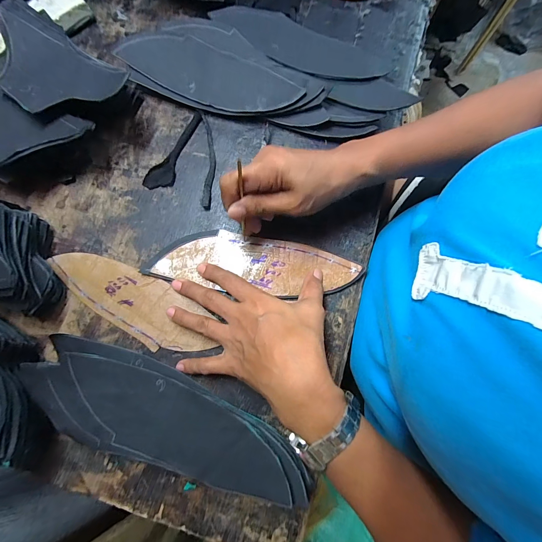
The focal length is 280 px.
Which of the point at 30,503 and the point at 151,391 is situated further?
the point at 30,503

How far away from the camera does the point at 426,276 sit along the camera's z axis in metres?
0.212

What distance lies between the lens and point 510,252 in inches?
6.45

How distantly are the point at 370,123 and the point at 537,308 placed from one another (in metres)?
0.257

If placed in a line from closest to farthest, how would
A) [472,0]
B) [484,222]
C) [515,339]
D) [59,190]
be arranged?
[515,339] → [484,222] → [59,190] → [472,0]

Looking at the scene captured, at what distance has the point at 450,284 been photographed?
188 millimetres

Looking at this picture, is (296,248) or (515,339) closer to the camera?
(515,339)

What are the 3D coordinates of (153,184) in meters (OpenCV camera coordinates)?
(-0.135, -0.100, 0.328)

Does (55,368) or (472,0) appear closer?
(55,368)

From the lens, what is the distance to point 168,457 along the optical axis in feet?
0.807

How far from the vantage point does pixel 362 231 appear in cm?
31.2

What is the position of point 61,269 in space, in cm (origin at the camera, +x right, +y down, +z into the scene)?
(-22.6, -0.1, 30.8)

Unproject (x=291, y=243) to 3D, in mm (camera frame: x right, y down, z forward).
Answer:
(22, -29, 306)

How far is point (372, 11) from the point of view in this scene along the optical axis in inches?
14.69

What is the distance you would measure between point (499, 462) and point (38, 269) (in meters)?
0.380

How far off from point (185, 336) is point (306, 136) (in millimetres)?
263

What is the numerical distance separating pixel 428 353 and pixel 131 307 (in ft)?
0.903

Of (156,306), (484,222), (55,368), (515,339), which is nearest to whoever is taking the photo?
(515,339)

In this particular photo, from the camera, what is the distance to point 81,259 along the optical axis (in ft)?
1.021

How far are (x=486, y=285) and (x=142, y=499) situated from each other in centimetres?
33.3

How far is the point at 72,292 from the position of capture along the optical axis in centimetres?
30.5

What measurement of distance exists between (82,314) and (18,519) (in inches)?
10.40

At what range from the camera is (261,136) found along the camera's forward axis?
337 mm
